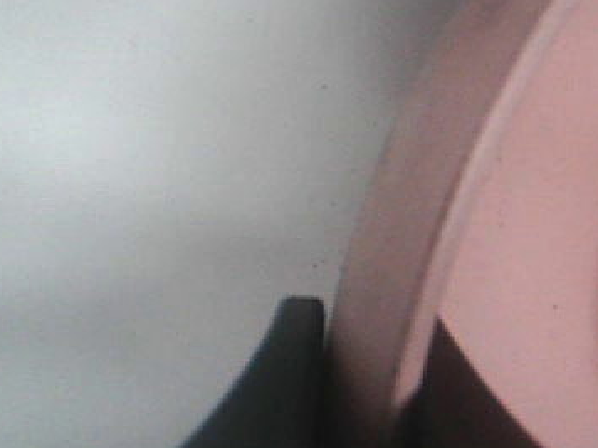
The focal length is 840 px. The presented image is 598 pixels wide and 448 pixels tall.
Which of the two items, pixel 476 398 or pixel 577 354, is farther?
pixel 577 354

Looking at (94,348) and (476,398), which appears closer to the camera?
(476,398)

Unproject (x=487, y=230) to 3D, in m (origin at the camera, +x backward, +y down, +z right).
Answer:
(-0.125, 0.001, 0.028)

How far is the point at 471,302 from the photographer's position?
125 millimetres

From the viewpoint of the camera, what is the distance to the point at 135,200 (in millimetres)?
192

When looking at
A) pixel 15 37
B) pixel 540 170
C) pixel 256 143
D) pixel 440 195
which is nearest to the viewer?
pixel 440 195

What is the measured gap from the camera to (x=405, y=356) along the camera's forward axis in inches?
3.37

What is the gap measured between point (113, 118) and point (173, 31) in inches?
0.94

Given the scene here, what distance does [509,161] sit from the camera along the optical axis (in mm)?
126

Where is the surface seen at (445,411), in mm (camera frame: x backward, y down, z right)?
(-87, 19, 15)

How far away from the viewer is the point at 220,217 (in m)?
0.206

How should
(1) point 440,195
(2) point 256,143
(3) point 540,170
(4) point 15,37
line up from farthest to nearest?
(2) point 256,143
(4) point 15,37
(3) point 540,170
(1) point 440,195

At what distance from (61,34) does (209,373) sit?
8.9cm

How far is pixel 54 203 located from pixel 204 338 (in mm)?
51

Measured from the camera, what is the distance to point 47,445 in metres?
0.194

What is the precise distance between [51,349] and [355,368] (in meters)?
0.113

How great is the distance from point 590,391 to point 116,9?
0.121 meters

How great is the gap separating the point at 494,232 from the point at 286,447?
0.058 m

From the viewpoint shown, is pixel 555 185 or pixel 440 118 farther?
pixel 555 185

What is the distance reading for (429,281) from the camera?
0.083 m

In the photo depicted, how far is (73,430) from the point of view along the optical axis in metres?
0.196

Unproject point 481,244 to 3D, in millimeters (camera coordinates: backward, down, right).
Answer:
(-125, 3, 27)

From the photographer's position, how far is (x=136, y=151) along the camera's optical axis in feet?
0.625
